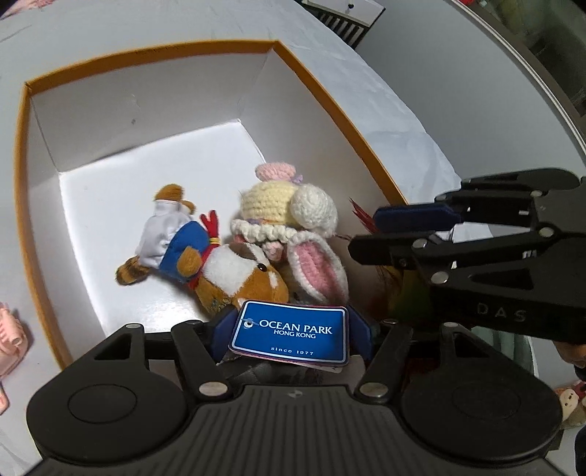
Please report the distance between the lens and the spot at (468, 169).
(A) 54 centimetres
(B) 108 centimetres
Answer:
B
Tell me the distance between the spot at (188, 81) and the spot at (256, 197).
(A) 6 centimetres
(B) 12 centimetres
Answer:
B
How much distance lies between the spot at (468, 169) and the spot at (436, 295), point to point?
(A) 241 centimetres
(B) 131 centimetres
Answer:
B
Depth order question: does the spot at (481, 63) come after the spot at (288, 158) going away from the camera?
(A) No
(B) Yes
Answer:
B
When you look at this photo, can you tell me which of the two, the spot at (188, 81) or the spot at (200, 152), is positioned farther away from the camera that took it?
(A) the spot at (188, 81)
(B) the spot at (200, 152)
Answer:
B
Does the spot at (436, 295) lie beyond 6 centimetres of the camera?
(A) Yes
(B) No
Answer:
A
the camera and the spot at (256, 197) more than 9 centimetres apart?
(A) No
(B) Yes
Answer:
B
